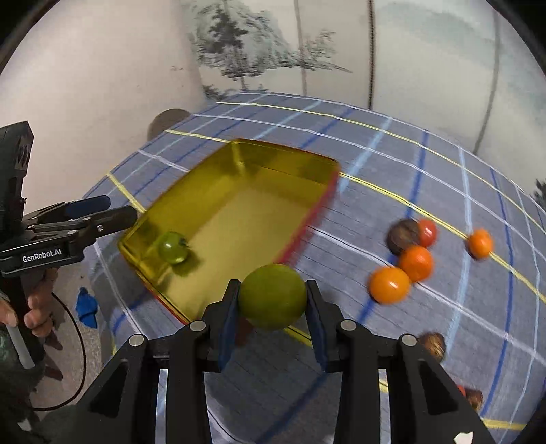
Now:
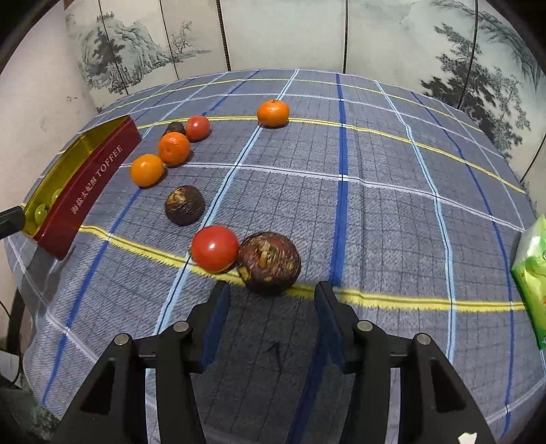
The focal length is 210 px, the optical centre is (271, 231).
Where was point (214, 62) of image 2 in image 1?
[352, 86]
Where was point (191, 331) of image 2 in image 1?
on the gripper
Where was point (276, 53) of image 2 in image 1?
[422, 102]
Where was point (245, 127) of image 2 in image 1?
[458, 247]
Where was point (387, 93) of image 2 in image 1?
[526, 211]
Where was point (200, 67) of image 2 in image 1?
[336, 85]
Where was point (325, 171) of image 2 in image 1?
[500, 328]
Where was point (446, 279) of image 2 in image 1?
out of view
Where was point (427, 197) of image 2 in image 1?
out of view
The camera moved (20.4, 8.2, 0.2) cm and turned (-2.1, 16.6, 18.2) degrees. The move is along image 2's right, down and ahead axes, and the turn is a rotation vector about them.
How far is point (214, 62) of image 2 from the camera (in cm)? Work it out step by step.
Match in image 1: (352, 86)
Lens distortion: too large to triangulate
Depth ~ 72.4 cm
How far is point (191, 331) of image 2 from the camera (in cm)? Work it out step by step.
Match in image 1: it moves with the camera, so can't triangulate
Depth ~ 7.0 cm
